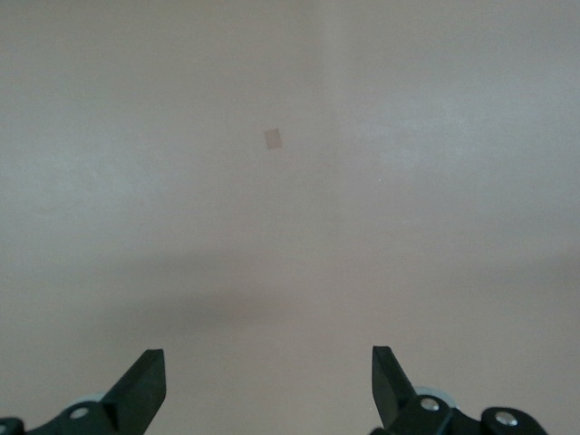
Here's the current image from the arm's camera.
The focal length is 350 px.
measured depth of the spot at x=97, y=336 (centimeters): 57
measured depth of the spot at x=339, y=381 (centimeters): 58
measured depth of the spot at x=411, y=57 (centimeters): 52
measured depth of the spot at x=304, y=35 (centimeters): 52
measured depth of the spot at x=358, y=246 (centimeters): 56
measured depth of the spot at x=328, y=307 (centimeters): 57
